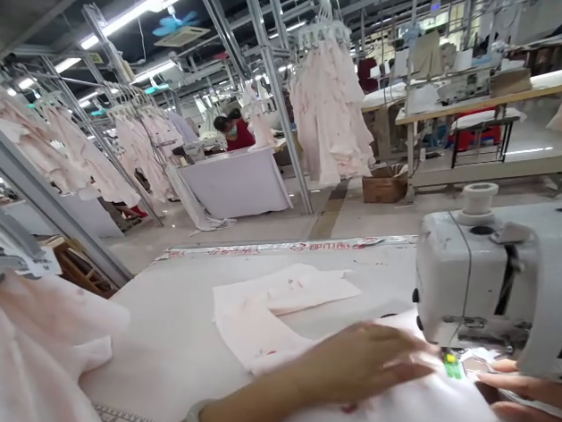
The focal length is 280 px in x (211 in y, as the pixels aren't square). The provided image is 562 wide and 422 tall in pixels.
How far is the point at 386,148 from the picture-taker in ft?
11.643

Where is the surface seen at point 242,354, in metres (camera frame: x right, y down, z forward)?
(-0.049, 0.244, 0.317)

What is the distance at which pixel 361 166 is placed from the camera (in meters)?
2.483

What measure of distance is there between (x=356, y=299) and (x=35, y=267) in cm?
39.9

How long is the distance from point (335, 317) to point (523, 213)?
27.2 cm

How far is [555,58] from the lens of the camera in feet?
17.212

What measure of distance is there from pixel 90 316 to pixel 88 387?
0.585 feet

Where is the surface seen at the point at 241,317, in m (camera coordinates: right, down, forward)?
(-0.058, 0.205, 0.373)

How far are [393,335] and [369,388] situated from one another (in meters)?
0.071

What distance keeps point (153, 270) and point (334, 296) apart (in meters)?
0.436

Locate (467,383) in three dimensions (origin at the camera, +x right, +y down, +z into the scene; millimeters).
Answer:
(178, 219, 262)

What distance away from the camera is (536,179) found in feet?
7.919

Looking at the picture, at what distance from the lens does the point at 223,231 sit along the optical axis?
2.746 m

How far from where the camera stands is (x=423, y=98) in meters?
1.965

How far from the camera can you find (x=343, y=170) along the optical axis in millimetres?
2471

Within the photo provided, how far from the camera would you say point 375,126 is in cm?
340.3

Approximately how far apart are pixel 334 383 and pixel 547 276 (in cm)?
20.2

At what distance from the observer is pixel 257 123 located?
97.59 inches
